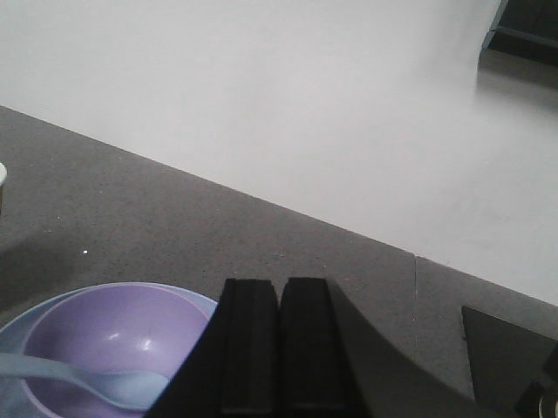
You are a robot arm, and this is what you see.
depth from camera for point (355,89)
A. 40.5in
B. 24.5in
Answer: B. 24.5in
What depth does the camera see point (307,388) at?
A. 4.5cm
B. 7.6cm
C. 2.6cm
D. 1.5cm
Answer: B. 7.6cm
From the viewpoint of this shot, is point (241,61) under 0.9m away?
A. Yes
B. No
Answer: A. Yes
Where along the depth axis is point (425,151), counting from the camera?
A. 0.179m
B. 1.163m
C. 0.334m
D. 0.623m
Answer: D. 0.623m
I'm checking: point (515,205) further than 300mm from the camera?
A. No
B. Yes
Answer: B. Yes
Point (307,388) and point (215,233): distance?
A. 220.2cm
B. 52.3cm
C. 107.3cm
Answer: B. 52.3cm
